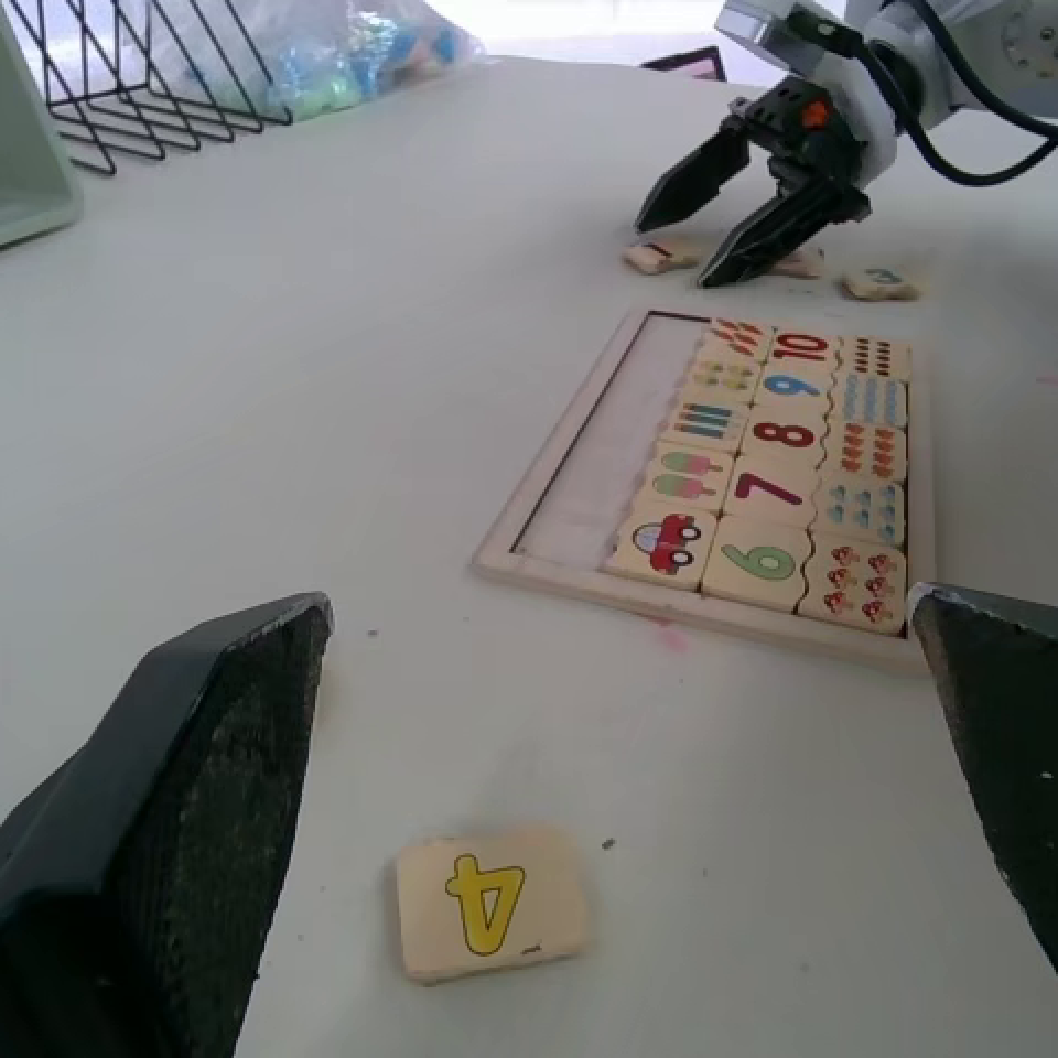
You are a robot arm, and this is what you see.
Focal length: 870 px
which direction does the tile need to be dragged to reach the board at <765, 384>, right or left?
Right.
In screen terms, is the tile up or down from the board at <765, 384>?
Down.
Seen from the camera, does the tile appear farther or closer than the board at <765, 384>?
Closer.
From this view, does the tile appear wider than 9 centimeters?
No.
